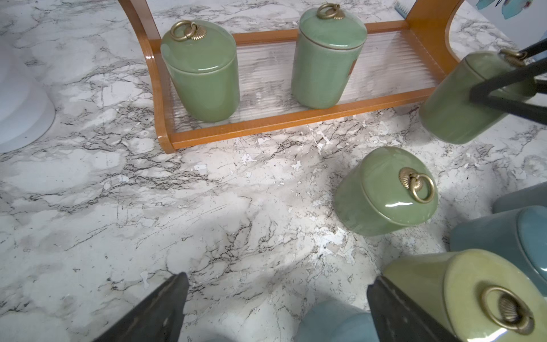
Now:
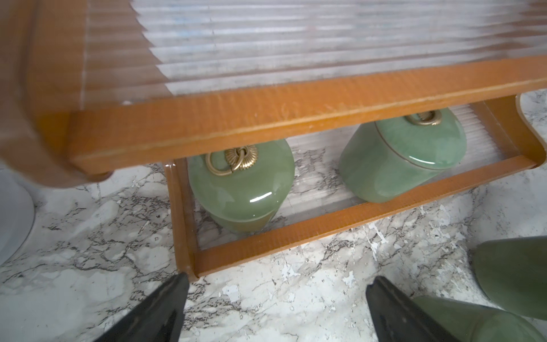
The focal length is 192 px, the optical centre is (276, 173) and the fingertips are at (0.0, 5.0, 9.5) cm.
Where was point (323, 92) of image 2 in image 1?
out of view
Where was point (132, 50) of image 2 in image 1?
out of view
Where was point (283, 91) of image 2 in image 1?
out of view
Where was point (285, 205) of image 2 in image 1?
[246, 113]
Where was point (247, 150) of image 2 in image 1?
[197, 26]
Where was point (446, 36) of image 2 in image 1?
out of view
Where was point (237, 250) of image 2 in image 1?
[203, 132]
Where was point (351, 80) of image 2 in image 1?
out of view
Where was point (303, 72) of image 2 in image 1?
out of view
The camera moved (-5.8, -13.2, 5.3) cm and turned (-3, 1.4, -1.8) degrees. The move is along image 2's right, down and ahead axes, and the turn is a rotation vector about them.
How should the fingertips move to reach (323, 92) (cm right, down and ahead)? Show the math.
Match in image 1: out of view, so can't triangulate
Depth ~ 8.5 cm
Right of the camera ~ 2.1 cm
Down from the camera ~ -3.4 cm
Offset = (right, down, depth) - fingertips = (2.1, -3.4, 8.5) - (0.0, 5.0, 9.5) = (2.1, -8.4, -1.0) cm
Between the fingers? no
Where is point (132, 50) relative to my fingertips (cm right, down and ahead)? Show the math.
Match in image 1: out of view, so can't triangulate
Depth ~ 8.2 cm
Right of the camera ~ -6.2 cm
Down from the camera ~ -5.0 cm
Offset = (right, down, depth) - fingertips = (-6.2, -5.0, 8.2) - (0.0, 5.0, 9.5) = (-6.2, -10.0, -1.3) cm
Between the fingers? no
